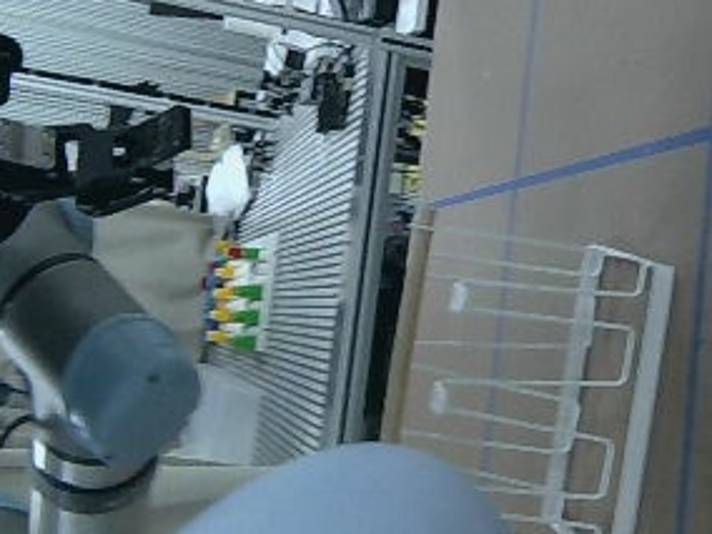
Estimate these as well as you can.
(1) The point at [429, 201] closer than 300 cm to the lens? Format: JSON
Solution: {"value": true}
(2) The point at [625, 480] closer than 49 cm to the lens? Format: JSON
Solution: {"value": false}
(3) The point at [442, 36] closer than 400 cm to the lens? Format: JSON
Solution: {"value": true}
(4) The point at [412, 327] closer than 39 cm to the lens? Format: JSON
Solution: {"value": false}
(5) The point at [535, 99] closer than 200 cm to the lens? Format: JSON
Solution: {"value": true}
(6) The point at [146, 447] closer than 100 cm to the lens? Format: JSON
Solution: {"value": true}
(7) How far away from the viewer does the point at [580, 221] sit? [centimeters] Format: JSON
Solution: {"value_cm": 99.1}
